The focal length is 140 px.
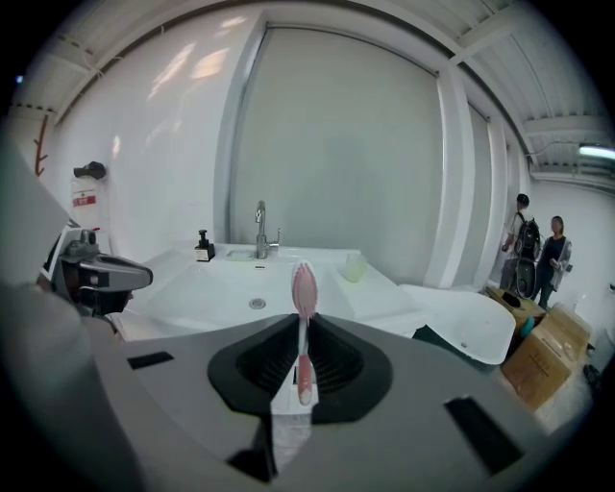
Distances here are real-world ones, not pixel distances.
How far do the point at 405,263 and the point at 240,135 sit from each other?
1.451 meters

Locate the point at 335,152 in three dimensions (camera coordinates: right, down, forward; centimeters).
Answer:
(16.7, -55.2, 77.9)

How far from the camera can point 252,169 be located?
0.757 metres

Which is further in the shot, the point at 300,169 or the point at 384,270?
the point at 384,270

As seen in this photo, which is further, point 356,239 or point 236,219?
point 356,239

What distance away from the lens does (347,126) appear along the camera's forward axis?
746 millimetres

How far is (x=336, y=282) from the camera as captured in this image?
0.533m

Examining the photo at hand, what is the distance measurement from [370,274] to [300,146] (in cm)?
78.5

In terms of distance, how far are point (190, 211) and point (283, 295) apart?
62.4cm

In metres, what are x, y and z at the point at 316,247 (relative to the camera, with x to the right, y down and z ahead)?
(0.053, 0.021, 0.894)

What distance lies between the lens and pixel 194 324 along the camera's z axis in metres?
0.237

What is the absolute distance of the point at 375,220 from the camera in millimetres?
897

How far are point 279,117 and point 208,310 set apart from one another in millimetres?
1042

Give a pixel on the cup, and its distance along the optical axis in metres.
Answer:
(353, 267), 0.527 metres

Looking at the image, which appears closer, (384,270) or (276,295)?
(276,295)

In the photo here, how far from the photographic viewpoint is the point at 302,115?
0.709 metres

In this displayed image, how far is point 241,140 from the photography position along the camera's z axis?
0.711m

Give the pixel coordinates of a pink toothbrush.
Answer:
(304,327)

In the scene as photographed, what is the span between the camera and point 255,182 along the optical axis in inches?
30.52
